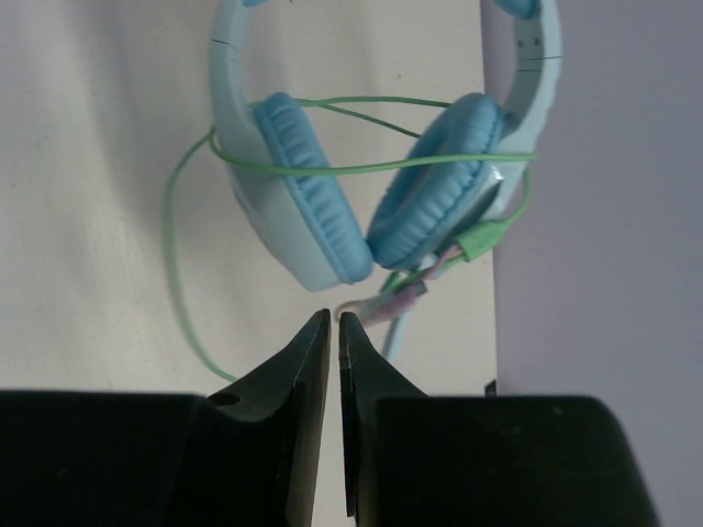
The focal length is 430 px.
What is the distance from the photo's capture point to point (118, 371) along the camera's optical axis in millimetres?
361

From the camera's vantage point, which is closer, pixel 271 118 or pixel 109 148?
pixel 271 118

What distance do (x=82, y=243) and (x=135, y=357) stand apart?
4.14 inches

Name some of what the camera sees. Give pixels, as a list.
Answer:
- cord [361,168]

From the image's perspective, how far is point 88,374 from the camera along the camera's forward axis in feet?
1.141

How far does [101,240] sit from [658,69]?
57.8cm

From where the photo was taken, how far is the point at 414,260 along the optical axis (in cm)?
23.2

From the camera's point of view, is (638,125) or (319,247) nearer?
(319,247)

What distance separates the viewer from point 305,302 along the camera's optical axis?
469 mm

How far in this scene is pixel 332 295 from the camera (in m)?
0.490

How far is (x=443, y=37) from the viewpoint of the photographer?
0.547 meters

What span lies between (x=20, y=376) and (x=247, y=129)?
0.892 feet

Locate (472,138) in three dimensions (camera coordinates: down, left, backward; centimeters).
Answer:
(-6.7, -6.2, -22.0)

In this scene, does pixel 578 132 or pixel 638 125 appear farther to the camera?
pixel 578 132

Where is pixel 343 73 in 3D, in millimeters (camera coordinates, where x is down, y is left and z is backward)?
(-213, 9, -463)

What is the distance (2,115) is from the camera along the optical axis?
296 mm

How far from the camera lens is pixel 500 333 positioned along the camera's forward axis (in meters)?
0.703

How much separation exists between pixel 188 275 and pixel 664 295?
0.535 meters
